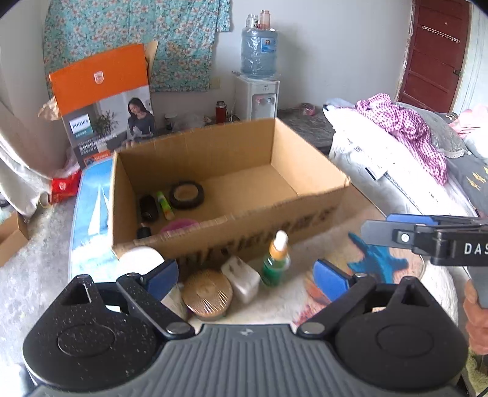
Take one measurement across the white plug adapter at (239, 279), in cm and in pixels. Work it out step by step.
Physical size: about 3.3 cm
Endpoints: (232, 287), (252, 267)
Apparent size = sqrt((252 - 232)^2 + (287 - 267)^2) = 28 px
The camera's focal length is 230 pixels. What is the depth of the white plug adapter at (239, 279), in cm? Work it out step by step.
Distance from the camera = focal length * physical size / apparent size = 230 * 3.3 / 28 = 27.1 cm
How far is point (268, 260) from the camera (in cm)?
26.6
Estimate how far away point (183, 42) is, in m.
1.244
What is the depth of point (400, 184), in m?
0.479
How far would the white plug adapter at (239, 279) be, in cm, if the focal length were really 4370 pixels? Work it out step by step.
Distance from the camera = focal length * physical size / apparent size = 4370 * 3.3 / 28 = 515.0 cm
